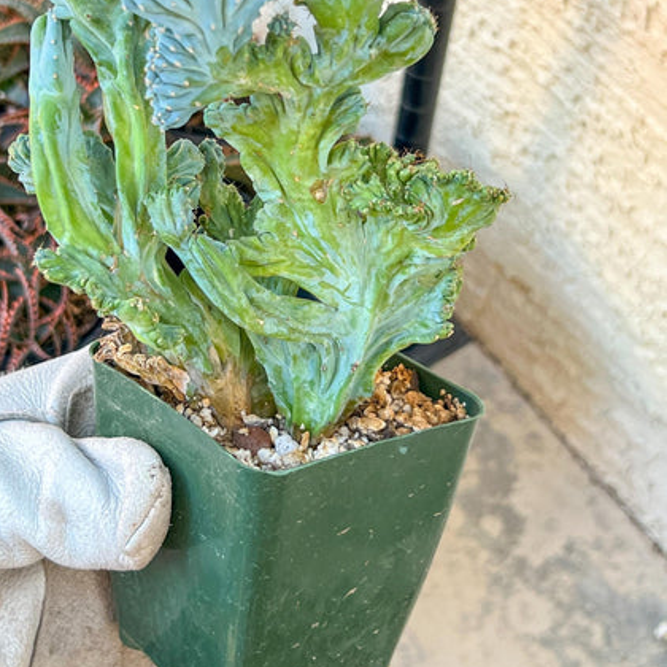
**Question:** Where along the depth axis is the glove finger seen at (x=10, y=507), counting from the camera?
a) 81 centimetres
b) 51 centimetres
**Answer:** b) 51 centimetres

